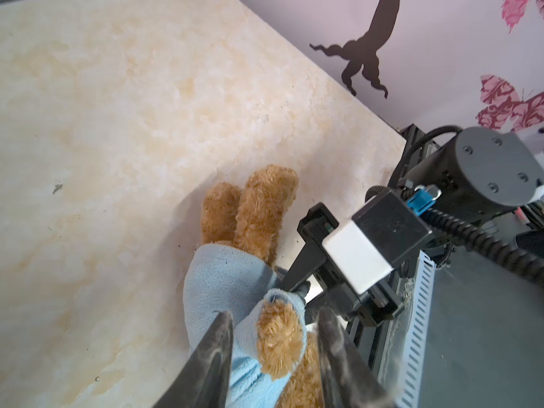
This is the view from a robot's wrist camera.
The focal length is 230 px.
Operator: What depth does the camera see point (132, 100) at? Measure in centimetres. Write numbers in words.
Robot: thirty-six centimetres
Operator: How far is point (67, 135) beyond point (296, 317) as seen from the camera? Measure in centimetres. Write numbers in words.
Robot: fifteen centimetres
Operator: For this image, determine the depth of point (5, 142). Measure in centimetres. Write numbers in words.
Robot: twenty-eight centimetres
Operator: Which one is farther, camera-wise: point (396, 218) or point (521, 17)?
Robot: point (521, 17)
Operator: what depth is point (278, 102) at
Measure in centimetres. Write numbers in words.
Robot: forty-seven centimetres
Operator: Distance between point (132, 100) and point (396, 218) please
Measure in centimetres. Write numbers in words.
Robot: forty-one centimetres
